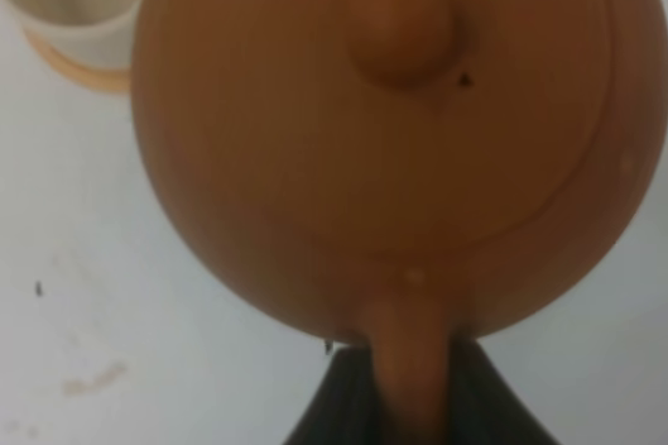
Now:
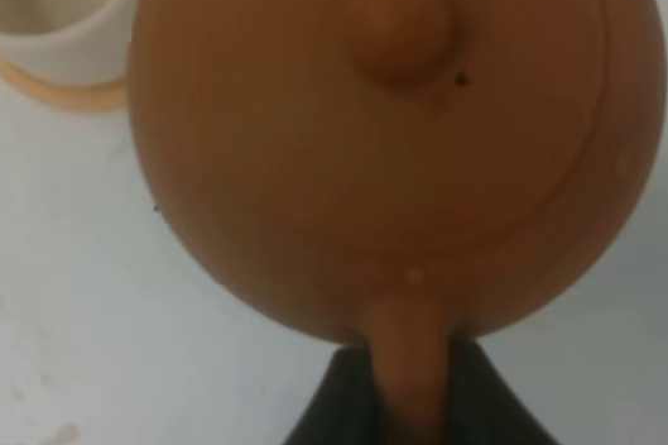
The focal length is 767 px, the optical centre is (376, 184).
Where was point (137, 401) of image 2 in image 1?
[174, 341]
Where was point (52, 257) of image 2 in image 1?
[98, 220]
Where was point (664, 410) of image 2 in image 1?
[629, 339]
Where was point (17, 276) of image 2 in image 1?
[68, 237]
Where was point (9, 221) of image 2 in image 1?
[59, 190]
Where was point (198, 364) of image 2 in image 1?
[226, 309]
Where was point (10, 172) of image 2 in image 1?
[59, 148]
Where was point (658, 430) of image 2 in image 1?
[624, 357]
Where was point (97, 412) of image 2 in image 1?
[141, 351]
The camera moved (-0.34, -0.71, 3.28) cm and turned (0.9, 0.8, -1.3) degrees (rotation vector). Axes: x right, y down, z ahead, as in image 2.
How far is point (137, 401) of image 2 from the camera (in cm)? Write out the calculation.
In image 1: (174, 341)
Lens distortion: small
Without the rotation = (174, 341) rotated by (-0.9, -0.8, 1.3) degrees = (158, 349)
Shift in y = 349 - 401 = -52 px
Pixels from centre = 349 - 184 = 165 px
Depth = (focal length · move down - pixels from centre · move ahead) / shift = (767 · (-0.71) - 165 · 3.28) / (-52) = (-544.57 - 541.2) / (-52) = -1085.77 / (-52) = 20.9 cm
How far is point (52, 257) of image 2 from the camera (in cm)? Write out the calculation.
In image 1: (98, 220)
Lens distortion: small
Without the rotation = (98, 220) rotated by (-0.9, -0.8, 1.3) degrees = (85, 226)
Shift in x = 85 - 52 = 33 px
Pixels from centre = 85 - 376 = -291 px
Depth = (focal length · move right - pixels from centre · move ahead) / shift = (767 · (-0.34) - (-291) · 3.28) / 33 = (-260.78 - (-954.48)) / 33 = 693.7 / 33 = 21.0 cm
